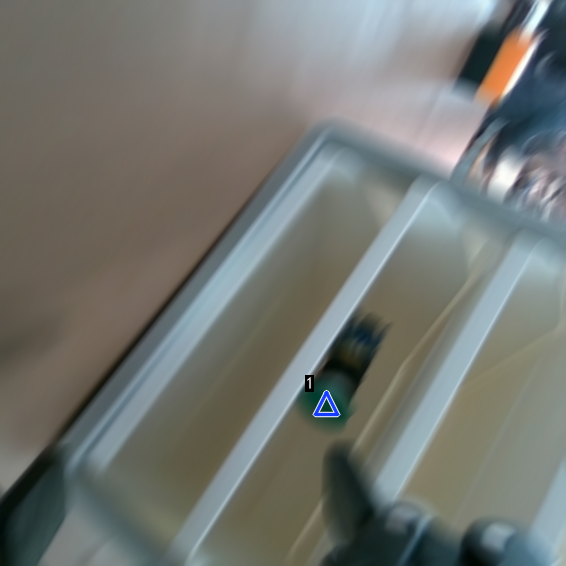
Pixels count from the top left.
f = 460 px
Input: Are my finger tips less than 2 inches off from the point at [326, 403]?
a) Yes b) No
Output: b) No
